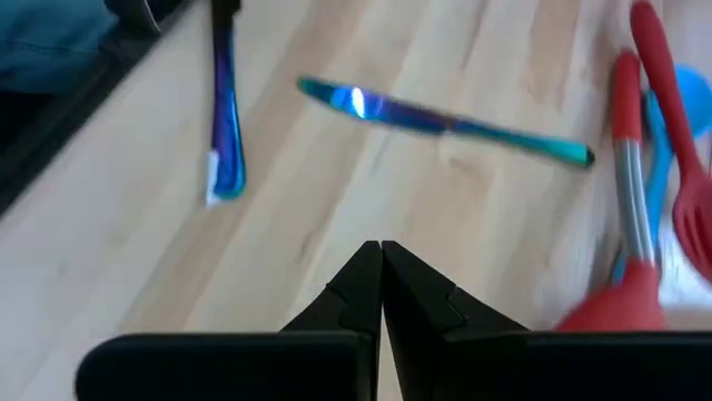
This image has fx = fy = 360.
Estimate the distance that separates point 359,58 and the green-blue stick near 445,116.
approximately 7.3 centimeters
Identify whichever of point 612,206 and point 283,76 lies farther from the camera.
point 612,206
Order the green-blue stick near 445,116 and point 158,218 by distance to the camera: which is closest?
point 158,218
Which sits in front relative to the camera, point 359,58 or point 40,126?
point 40,126
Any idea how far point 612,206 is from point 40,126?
approximately 36.9 centimeters
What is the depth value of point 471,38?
approximately 29.1 centimeters
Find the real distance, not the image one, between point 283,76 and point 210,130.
approximately 5.9 centimeters
